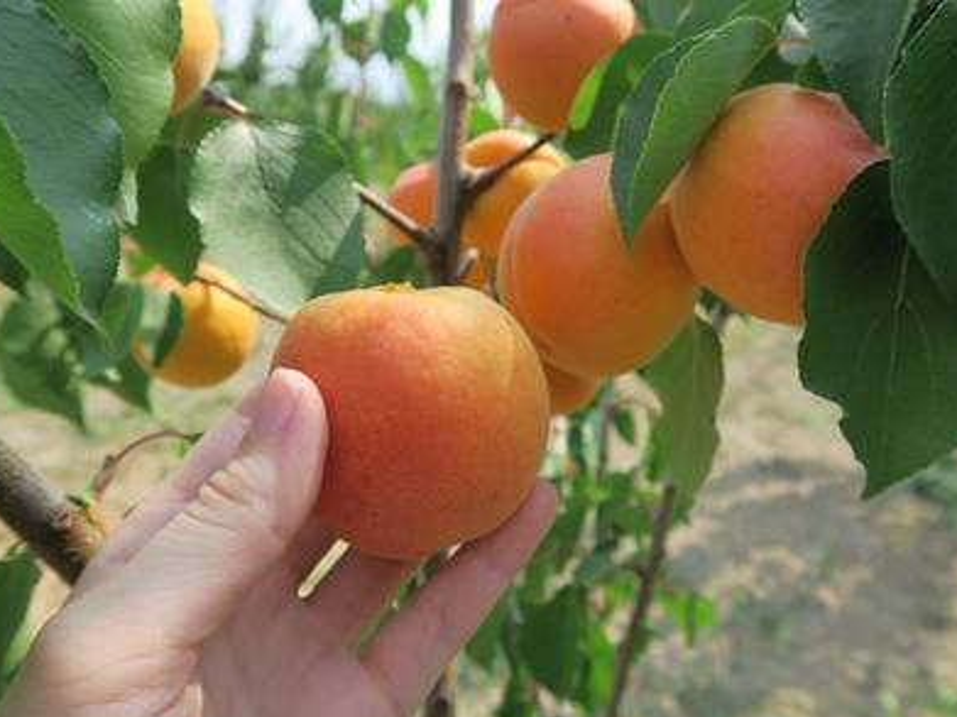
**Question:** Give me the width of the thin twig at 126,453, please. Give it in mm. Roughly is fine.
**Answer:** 3

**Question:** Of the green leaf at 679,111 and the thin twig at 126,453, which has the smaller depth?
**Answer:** green leaf

